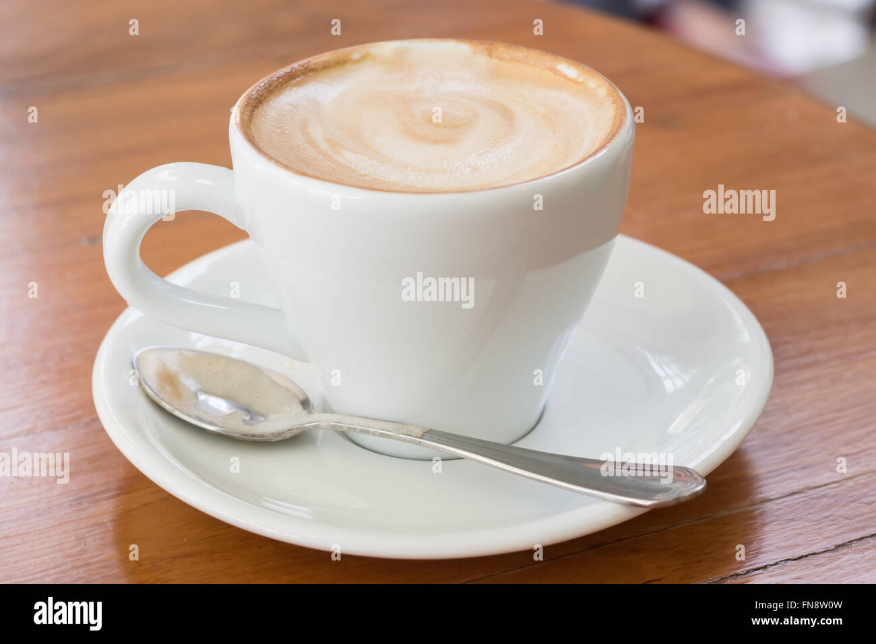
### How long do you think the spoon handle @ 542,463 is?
roughly 8.1 centimetres

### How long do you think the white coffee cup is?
roughly 10.7 centimetres

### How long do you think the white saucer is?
roughly 14.7 centimetres

